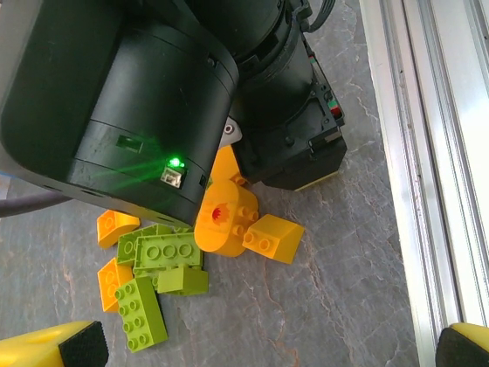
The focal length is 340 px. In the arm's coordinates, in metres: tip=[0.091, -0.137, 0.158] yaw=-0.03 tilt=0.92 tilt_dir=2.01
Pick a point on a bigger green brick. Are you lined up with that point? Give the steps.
Bigger green brick: at (163, 252)
Spot straight below the gripper: (399, 332)
Gap right in the picture ~ -0.201 m
Gap up in the picture ~ 0.071 m
Picture right, in the arm's axes = (cos(yaw), sin(yaw)) = (cos(-0.03), sin(-0.03)) = (1.000, -0.030)
Picture up, in the arm's axes = (-sin(yaw), cos(yaw)) = (0.030, 1.000)
Move = gap right * picture right + gap up * picture up = -0.201 * (1.000, -0.030) + 0.071 * (0.030, 1.000) = (-0.199, 0.077) m
Target = tip + move = (0.091, -0.137) + (-0.199, 0.077) = (-0.108, -0.060) m
Length of the move = sqrt((-0.199)**2 + 0.077**2) = 0.213 m
Lined up (within 0.02 m)? 0.213 >= 0.02, so no
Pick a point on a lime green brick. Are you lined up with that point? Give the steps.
Lime green brick: at (144, 329)
Spot straight below the gripper: (399, 332)
Gap right in the picture ~ -0.220 m
Gap up in the picture ~ 0.002 m
Picture right, in the arm's axes = (cos(yaw), sin(yaw)) = (cos(-0.03), sin(-0.03)) = (1.000, -0.030)
Picture up, in the arm's axes = (-sin(yaw), cos(yaw)) = (0.030, 1.000)
Move = gap right * picture right + gap up * picture up = -0.220 * (1.000, -0.030) + 0.002 * (0.030, 1.000) = (-0.220, 0.009) m
Target = tip + move = (0.091, -0.137) + (-0.220, 0.009) = (-0.129, -0.128) m
Length of the move = sqrt((-0.220)**2 + 0.009**2) = 0.220 m
Lined up (within 0.02 m)? 0.220 >= 0.02, so no
